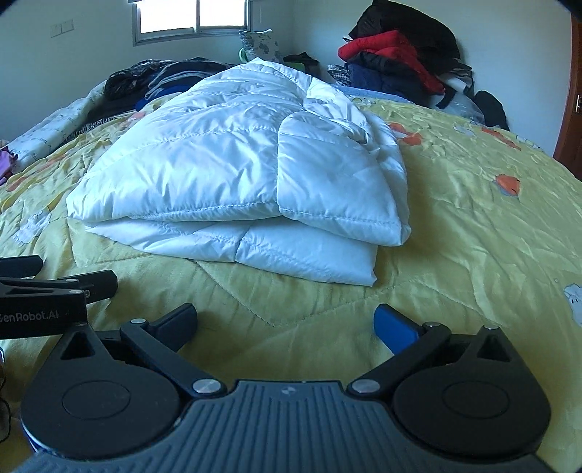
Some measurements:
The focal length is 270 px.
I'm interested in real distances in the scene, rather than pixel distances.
Query: What distance is there between the spot at pixel (x=507, y=156) and the spot at pixel (x=371, y=184)?
Result: 46.8cm.
Query: What's the straight distance from the spot at pixel (x=404, y=70) over to the spot at pixel (x=485, y=340)?
Result: 163.0cm.
Query: What distance separates the spot at pixel (x=371, y=184) from the camera?
Result: 17.4cm.
Query: So how far away from us is the spot at pixel (x=446, y=115) in this picture?
Result: 59.7cm.
Query: From where this photo was taken, how far away is the spot at pixel (x=507, y=145)?
Result: 46.6cm.
Query: How much depth separates the spot at pixel (x=98, y=221) from the spot at pixel (x=507, y=156)?
Result: 19.1cm.
Query: What's the distance to the spot at pixel (x=404, y=70) from the camera position?
Result: 119.4cm.
